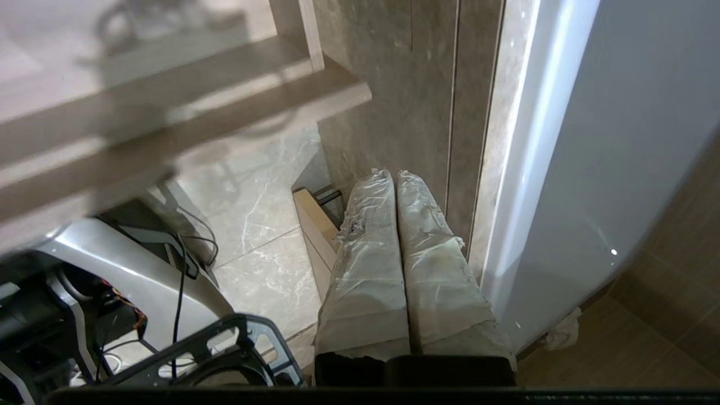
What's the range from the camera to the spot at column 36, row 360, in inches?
About 24.4 inches.
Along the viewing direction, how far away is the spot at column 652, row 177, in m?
About 0.764 metres.
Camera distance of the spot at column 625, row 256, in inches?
About 41.6 inches.
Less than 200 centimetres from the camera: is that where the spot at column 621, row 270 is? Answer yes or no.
Yes.
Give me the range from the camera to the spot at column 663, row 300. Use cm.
About 119.9 centimetres.
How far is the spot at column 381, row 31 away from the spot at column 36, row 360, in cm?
About 79.6 centimetres.
